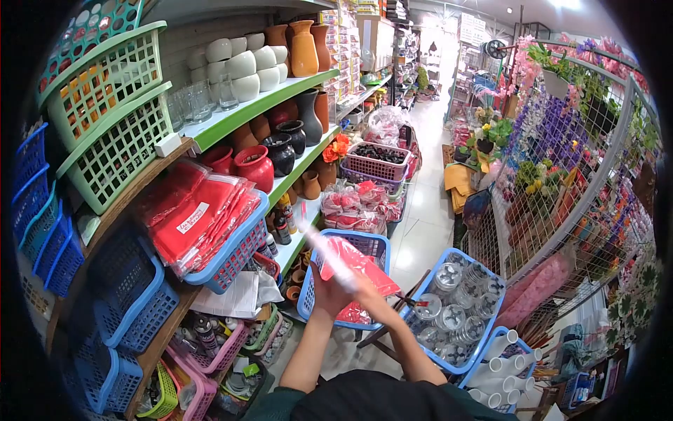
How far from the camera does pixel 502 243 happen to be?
97.7 cm

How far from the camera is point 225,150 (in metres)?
0.675

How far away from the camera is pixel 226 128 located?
0.489 m

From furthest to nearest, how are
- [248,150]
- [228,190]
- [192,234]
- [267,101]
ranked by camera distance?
1. [248,150]
2. [267,101]
3. [228,190]
4. [192,234]

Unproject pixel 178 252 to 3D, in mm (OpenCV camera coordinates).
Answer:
(-336, 91, 344)

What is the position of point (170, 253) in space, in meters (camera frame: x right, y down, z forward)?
(-0.359, 0.095, 0.339)

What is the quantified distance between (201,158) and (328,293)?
62.4 centimetres

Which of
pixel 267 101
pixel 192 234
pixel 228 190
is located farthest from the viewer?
pixel 267 101

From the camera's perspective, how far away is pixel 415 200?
2308 millimetres

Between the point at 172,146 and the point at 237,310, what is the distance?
1.854 ft

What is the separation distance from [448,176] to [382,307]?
2.152 metres

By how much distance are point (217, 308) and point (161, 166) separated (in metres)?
0.543

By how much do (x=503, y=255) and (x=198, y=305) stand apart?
1.458 metres

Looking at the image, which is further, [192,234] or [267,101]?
[267,101]

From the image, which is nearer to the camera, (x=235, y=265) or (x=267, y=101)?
(x=235, y=265)

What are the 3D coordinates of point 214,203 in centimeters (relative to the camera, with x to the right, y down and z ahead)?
(-30.4, -1.3, 45.0)

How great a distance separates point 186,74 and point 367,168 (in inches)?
46.21

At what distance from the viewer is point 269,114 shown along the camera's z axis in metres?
0.847

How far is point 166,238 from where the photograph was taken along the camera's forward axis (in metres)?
0.371

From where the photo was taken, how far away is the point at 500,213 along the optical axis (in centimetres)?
111.8

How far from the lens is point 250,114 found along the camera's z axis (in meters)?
0.558

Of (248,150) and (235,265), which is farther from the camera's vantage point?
(248,150)

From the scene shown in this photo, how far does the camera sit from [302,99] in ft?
2.958
